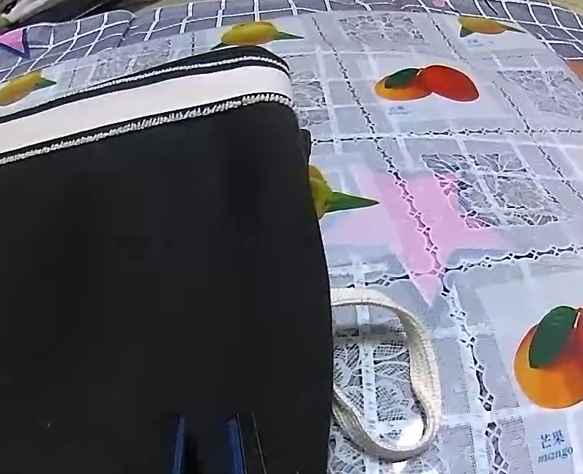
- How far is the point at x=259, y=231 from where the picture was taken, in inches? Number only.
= 6.3
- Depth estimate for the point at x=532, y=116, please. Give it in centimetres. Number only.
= 30.9
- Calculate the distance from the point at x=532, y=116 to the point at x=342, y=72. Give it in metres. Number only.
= 0.155
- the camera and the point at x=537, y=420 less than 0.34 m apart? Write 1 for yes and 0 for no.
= 1
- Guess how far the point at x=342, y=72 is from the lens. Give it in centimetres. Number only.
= 35.5
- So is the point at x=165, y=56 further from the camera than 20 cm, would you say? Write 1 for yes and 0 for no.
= 1
